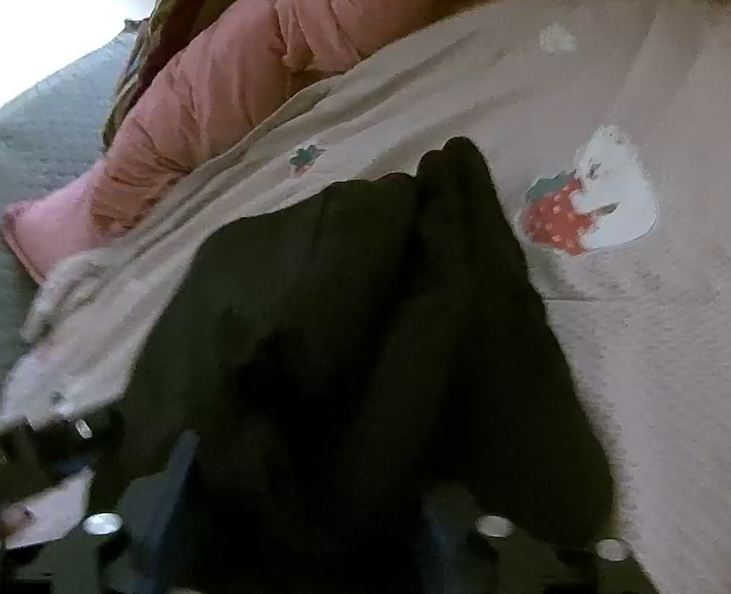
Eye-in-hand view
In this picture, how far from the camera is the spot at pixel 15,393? approximately 0.522 meters
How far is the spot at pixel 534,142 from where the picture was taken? approximately 0.250 meters
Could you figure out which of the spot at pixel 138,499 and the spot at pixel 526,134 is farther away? the spot at pixel 526,134
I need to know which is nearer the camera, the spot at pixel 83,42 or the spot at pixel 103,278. the spot at pixel 103,278
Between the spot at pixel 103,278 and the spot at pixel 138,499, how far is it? approximately 0.673 meters
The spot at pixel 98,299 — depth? approximately 0.584 meters
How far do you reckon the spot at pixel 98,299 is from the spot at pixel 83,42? approximately 1.654 meters
